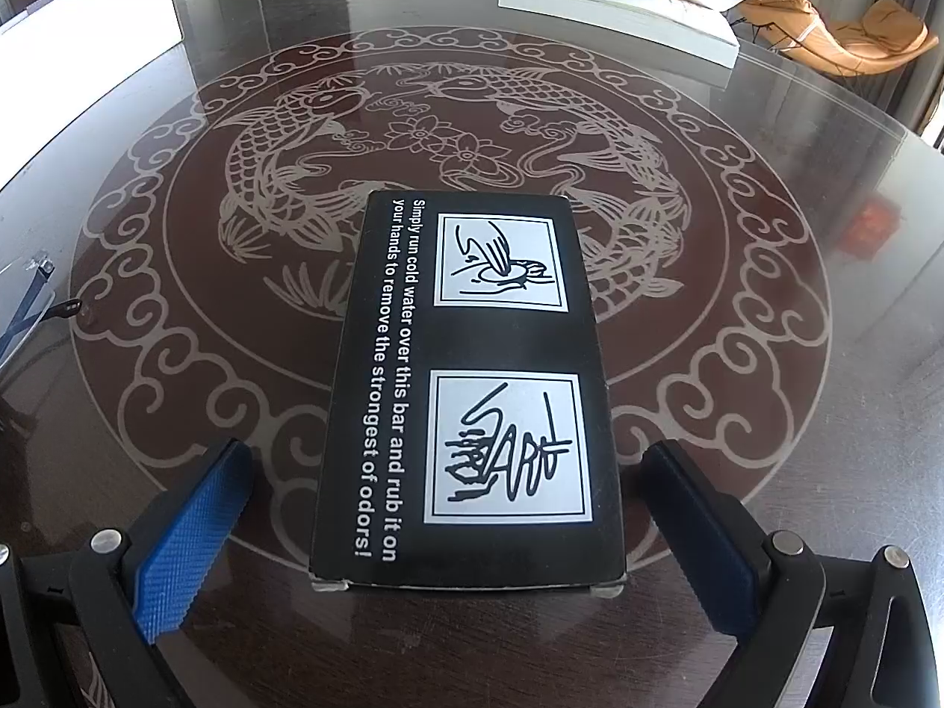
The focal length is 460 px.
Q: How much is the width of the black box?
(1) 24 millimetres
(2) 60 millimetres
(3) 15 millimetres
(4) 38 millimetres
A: 2
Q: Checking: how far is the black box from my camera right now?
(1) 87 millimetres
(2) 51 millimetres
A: 1
